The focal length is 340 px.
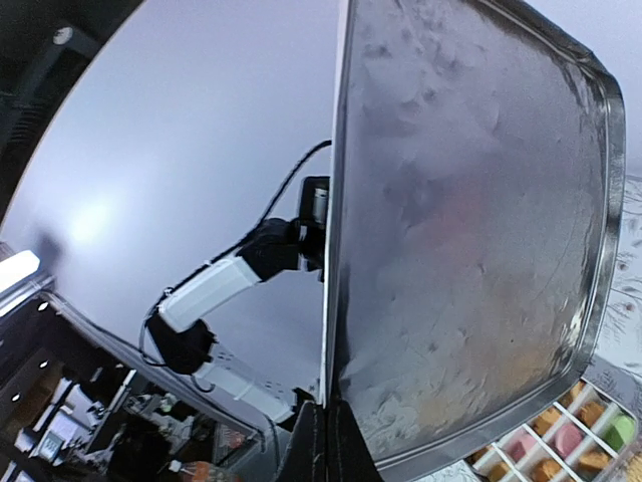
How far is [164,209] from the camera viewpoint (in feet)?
2.279

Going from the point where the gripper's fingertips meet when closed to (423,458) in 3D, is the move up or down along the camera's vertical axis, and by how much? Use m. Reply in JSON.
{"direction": "down", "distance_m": 0.074}

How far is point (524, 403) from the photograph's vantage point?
20.4cm

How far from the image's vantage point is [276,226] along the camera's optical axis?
0.470 metres

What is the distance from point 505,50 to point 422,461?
0.246m

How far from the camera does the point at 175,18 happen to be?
596 millimetres

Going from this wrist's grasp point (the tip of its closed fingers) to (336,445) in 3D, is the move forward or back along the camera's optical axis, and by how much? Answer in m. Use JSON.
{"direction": "back", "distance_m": 0.025}

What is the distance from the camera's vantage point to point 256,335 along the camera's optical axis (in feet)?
2.671

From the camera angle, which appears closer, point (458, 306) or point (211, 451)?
point (458, 306)

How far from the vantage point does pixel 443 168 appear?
0.496ft

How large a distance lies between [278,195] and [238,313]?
29.9 cm

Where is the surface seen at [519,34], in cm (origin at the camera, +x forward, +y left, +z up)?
(16.8, -12.7, 13.1)

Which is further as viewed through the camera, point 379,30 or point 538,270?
point 538,270

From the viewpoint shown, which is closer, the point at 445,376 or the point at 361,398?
the point at 361,398

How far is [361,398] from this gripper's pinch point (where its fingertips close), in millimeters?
55

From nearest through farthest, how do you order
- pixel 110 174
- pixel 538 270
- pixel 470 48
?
pixel 470 48 < pixel 538 270 < pixel 110 174

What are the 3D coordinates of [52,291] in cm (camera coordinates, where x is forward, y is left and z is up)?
(67.4, 68.3, -13.4)

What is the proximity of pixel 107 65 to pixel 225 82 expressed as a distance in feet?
0.938

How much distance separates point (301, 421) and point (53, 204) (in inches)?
33.59

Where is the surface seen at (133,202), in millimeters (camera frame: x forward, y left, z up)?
(678, 417, 81)

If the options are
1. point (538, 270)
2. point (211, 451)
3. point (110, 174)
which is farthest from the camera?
point (211, 451)

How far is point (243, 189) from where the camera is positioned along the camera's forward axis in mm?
716

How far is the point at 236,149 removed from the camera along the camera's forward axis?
27.27 inches

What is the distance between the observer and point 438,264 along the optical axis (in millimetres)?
155

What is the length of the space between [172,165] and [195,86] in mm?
176

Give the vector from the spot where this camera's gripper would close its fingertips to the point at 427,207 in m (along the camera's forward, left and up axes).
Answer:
(0.056, -0.046, 0.067)

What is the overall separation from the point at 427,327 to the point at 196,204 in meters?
0.649
